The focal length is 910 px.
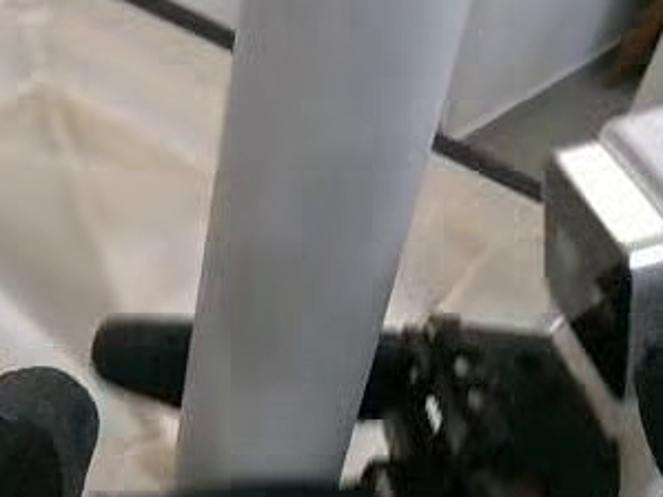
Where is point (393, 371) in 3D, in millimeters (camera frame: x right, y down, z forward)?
(15, 29, 212)

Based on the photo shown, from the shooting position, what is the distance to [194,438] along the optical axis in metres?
0.182

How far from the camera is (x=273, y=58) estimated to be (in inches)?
5.60

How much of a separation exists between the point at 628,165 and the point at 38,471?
0.426 feet

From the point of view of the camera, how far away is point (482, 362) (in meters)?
0.192

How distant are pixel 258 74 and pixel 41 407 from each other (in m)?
0.075

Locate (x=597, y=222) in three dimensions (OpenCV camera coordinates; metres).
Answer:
(0.049, -0.005, 0.167)

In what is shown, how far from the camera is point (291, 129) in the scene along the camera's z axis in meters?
0.145

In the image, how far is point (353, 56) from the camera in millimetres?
138

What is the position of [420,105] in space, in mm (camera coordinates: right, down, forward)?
(14, -23, 145)

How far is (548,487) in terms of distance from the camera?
0.556 ft

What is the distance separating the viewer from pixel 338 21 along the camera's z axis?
5.32 inches

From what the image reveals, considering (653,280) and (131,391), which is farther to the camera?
(131,391)

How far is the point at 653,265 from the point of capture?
6.13 inches

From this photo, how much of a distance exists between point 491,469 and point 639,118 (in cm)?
7.5

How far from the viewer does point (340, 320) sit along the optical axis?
16.2cm
